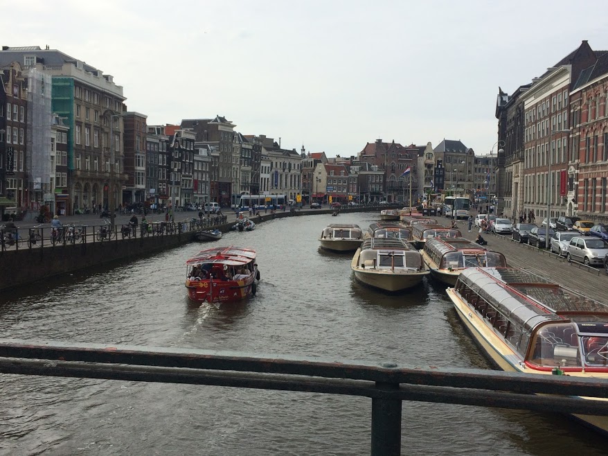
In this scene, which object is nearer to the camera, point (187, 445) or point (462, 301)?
point (187, 445)

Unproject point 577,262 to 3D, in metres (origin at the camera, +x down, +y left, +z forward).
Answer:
(2.11, -16.81, 38.81)

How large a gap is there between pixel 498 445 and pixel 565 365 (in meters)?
2.38

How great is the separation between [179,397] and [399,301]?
1678 cm

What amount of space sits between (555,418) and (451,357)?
6165mm

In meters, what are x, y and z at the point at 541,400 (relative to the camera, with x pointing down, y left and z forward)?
(1.12, -1.54, 4.09)

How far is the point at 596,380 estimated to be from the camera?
396 cm

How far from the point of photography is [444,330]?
24.6 metres

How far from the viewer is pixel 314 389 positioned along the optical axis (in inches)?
169

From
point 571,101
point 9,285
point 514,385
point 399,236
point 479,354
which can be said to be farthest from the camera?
point 571,101

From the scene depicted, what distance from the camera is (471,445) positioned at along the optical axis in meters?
13.4

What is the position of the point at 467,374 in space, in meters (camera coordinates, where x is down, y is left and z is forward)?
(0.95, -1.06, 4.09)

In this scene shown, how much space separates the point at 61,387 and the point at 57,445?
412 cm

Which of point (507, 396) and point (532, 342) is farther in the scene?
point (532, 342)

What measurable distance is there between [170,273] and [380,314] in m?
17.2

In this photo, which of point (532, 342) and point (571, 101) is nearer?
point (532, 342)

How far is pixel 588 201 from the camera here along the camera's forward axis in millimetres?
63594

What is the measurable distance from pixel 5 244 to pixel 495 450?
1170 inches

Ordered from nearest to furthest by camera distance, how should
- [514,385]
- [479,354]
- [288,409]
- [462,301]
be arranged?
[514,385] < [288,409] < [479,354] < [462,301]

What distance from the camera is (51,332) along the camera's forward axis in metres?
23.8

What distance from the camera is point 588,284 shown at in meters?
30.5

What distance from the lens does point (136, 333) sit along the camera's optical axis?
23703 millimetres

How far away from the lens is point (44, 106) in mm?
75375
